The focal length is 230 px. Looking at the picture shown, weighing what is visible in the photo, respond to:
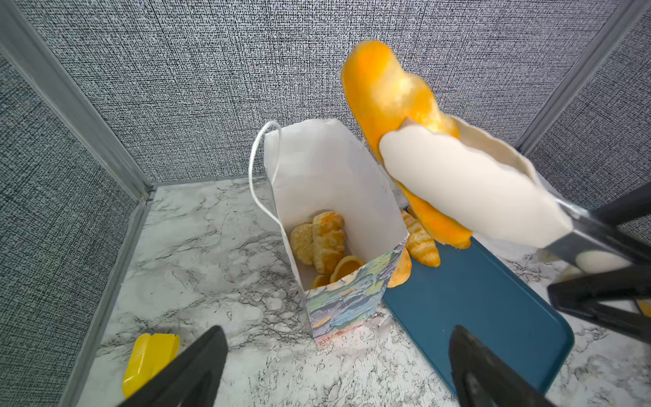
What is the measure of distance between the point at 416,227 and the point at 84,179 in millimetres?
705

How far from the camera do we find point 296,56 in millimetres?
483

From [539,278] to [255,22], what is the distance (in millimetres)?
761

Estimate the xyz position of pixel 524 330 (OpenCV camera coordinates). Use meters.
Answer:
(0.352, 0.213, 0.424)

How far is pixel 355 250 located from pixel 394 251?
20.8 cm

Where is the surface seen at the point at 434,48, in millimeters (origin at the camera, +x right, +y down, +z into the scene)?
(231, -348, 530)

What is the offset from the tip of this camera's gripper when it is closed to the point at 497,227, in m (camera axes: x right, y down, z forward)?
(0.078, -0.042, 0.014)

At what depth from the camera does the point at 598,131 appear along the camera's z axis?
0.608 m

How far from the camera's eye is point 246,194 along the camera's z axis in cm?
59.4

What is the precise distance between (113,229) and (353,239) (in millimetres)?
561

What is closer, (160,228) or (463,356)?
(463,356)

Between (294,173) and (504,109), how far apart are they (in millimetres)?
697

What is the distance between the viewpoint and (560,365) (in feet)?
1.273

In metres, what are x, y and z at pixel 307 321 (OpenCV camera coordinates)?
(-0.052, 0.196, 0.422)

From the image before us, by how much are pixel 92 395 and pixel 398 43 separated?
0.811 meters

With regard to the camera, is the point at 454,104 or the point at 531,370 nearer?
the point at 531,370

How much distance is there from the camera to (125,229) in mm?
565

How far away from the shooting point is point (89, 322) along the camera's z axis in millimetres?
445

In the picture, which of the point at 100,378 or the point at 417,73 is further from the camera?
the point at 417,73

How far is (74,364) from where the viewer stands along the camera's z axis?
0.408 meters

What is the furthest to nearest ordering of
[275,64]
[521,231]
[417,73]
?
[417,73], [275,64], [521,231]

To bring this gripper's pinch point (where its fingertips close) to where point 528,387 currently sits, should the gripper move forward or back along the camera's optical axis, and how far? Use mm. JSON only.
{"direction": "back", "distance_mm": 32}

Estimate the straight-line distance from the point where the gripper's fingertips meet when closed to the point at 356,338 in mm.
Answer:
359

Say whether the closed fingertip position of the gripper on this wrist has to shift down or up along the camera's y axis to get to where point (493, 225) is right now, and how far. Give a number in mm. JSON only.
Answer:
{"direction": "up", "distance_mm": 43}

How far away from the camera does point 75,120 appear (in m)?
0.456

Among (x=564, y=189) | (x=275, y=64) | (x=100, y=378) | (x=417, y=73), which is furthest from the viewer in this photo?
(x=564, y=189)

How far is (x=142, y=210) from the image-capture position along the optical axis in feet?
1.923
